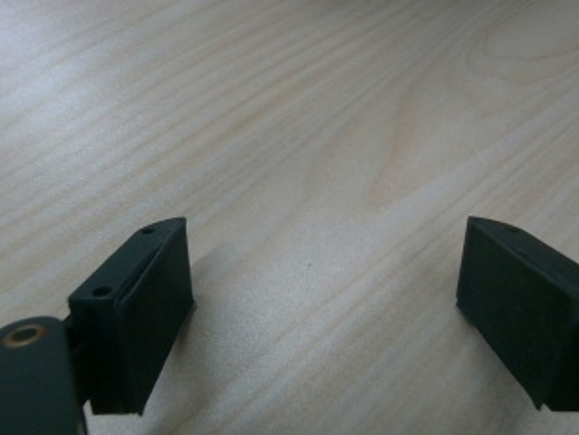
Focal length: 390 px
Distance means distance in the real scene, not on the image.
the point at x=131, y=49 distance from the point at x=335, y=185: 10 cm
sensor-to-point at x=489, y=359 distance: 10 cm
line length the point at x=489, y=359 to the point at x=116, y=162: 12 cm
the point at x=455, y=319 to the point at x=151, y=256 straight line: 8 cm
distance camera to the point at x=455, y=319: 10 cm
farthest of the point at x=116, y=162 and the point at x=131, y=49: the point at x=131, y=49
